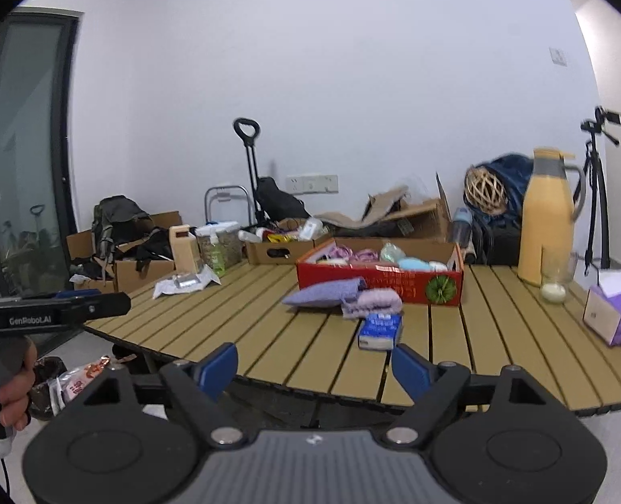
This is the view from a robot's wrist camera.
- which nearer the red box at (379, 283) or the blue tissue pack at (379, 329): blue tissue pack
- deeper of the folded lavender towel at (325, 295) and pixel (395, 76): pixel (395, 76)
- the slatted table at (251, 329) camera depth (m): 0.484
- pixel (137, 101) distance to camera (m): 1.565
- true distance the blue tissue pack at (379, 329) to the slatted table at (251, 329) (m): 0.215
- further back: the pink cloth at (373, 303) or pixel (95, 270): pixel (95, 270)
